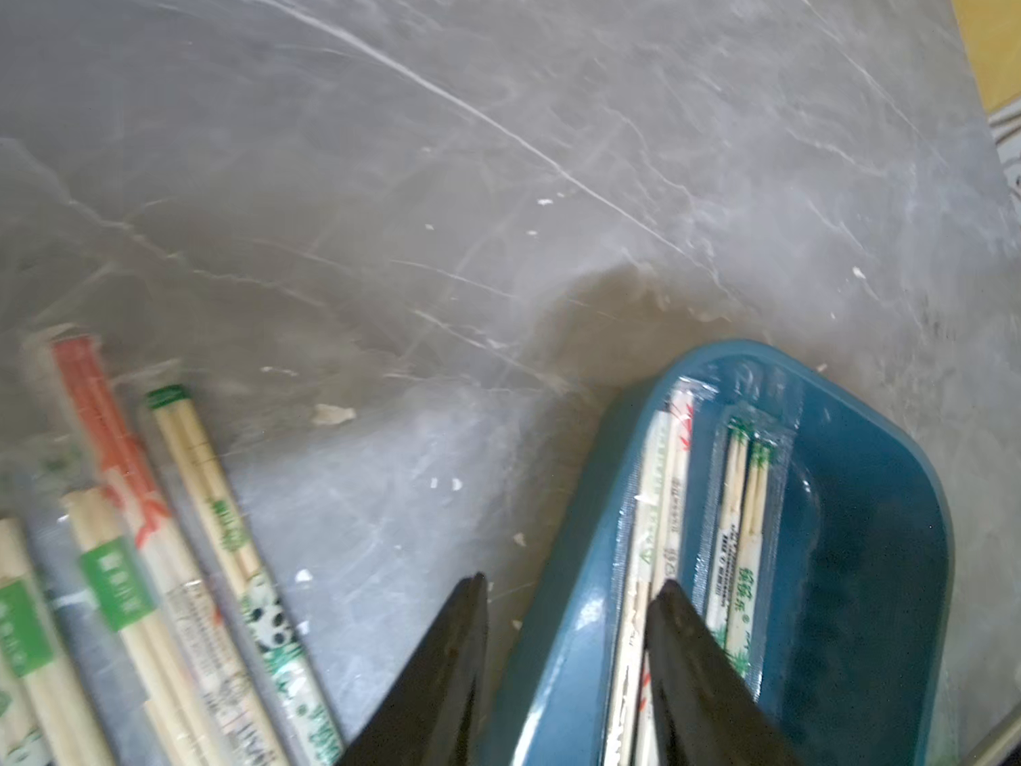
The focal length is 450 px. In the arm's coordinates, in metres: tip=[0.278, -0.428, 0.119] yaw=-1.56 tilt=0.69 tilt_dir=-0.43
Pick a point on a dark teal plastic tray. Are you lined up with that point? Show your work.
Dark teal plastic tray: at (856, 618)
Spot straight below the gripper: (476, 511)
Gap right in the image: about 0.174 m
Gap up in the image: about -0.051 m
Image right, in the arm's axes = (cos(yaw), sin(yaw)) = (cos(-1.56), sin(-1.56)) = (0.011, -1.000)
Image up, in the arm's axes = (-sin(yaw), cos(yaw)) = (1.000, 0.011)
Move = gap right * image right + gap up * image up = 0.174 * (0.011, -1.000) + (-0.051) * (1.000, 0.011) = (-0.049, -0.175) m
New position = tip + move = (0.278, -0.428) + (-0.049, -0.175) = (0.229, -0.603) m
Distance to move = sqrt((-0.049)^2 + (-0.175)^2) = 0.182 m
Lined up (within 0.02 m)? 0.182 >= 0.02, so no
